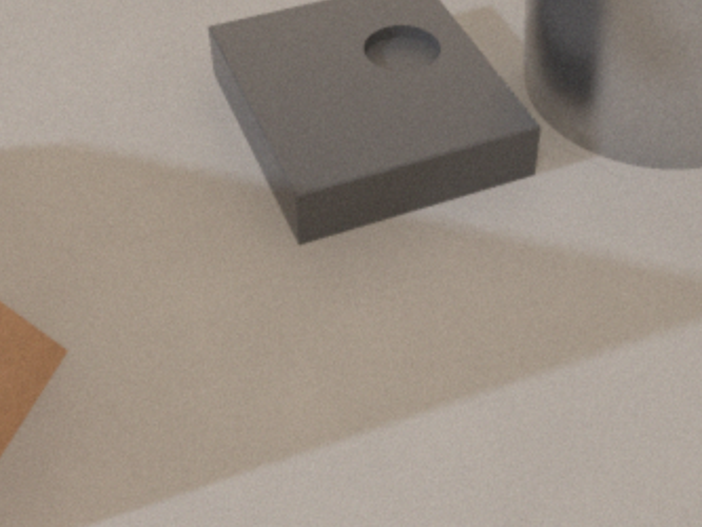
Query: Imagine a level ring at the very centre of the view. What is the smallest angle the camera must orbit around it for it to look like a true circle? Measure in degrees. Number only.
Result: 42
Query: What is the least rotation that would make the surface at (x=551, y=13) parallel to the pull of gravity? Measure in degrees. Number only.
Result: 3
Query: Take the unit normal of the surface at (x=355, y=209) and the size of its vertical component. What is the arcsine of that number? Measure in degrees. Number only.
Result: 0
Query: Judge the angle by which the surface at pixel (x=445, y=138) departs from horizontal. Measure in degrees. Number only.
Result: 1
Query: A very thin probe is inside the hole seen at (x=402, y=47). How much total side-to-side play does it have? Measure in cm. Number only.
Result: 2
